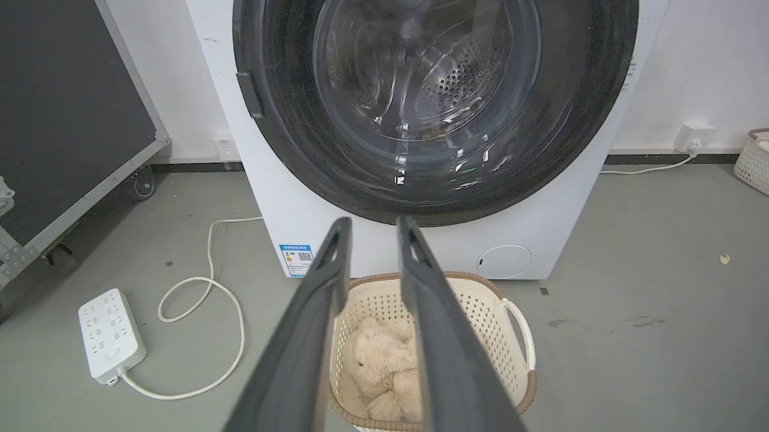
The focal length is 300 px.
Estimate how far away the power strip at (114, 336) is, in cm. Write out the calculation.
Actual span ≈ 11.2 cm
Edges: (84, 348), (137, 327)
Span in pixels = √((137 − 84)² + (348 − 327)²) = 57 px
Distance = focal length × actual span ÷ span in pixels = 300 × 11.2 ÷ 57 = 58.9 cm
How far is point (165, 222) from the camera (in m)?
0.97
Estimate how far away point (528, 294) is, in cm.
67.1
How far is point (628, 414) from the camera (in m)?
0.47
